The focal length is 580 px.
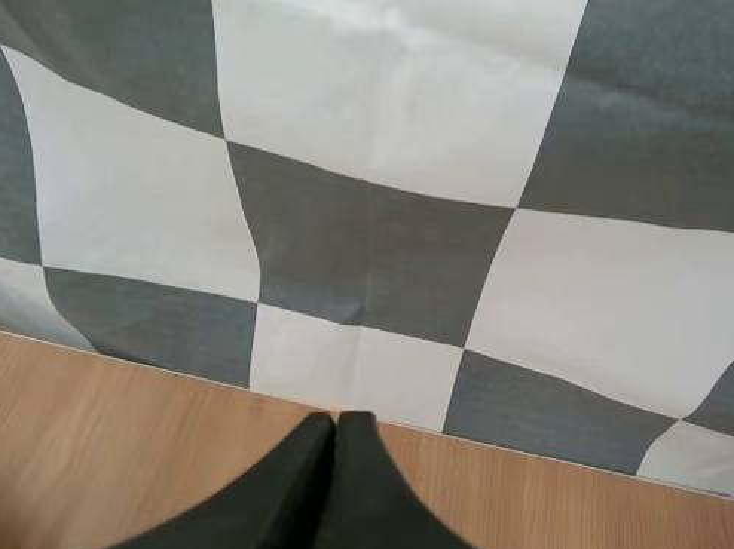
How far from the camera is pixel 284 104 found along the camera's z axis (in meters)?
0.283

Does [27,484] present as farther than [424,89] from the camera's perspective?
Yes

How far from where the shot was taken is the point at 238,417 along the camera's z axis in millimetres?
449

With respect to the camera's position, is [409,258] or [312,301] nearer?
[409,258]

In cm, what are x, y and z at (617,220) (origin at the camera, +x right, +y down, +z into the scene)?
(12.6, -2.7, 28.3)

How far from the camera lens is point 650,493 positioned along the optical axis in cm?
42.8

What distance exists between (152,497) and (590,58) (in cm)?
38.4

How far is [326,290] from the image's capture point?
40.5cm

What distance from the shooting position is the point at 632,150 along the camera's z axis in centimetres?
24.6

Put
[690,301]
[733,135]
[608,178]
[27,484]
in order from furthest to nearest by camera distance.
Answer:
[27,484]
[690,301]
[608,178]
[733,135]

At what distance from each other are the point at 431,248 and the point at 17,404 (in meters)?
0.336

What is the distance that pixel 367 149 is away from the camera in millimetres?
286

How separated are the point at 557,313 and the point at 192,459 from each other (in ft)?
0.915

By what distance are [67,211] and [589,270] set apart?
1.133ft

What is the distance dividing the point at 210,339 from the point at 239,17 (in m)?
0.259

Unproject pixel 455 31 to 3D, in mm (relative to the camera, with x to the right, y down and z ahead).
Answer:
(37, -100, 236)

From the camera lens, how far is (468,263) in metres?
0.344

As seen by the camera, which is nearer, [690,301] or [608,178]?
[608,178]

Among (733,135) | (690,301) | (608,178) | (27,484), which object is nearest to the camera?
(733,135)

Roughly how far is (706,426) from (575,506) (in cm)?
11.1

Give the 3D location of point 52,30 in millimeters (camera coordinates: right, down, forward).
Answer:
(-161, -126, 305)

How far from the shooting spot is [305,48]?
0.260m

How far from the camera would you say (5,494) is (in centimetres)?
40.2
